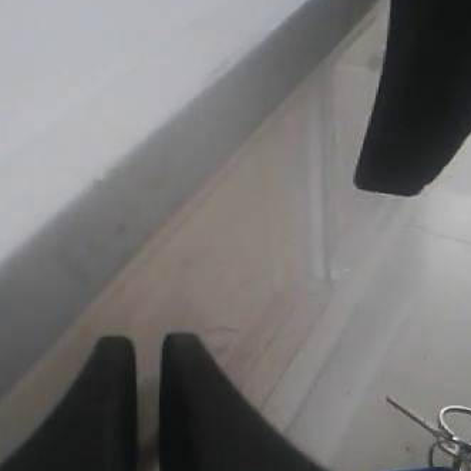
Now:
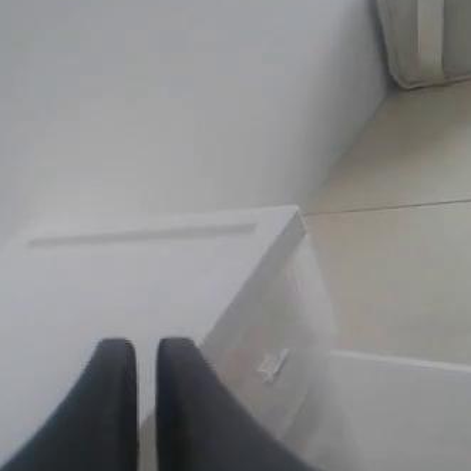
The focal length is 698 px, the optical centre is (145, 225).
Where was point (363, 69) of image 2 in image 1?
out of view
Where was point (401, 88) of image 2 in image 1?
out of view
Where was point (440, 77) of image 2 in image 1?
out of view
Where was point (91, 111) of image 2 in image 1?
out of view
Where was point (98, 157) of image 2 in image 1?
out of view
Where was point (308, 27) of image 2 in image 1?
out of view
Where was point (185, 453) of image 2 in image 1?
on the gripper
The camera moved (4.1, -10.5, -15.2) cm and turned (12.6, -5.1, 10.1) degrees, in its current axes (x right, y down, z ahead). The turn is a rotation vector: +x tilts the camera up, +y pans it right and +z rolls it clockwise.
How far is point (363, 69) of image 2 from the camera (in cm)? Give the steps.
Match in image 1: out of view, so can't triangulate
Depth by eye ≈ 115.9 cm
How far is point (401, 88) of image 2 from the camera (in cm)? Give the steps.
Match in image 1: out of view, so can't triangulate
Depth by eye ≈ 124.9 cm
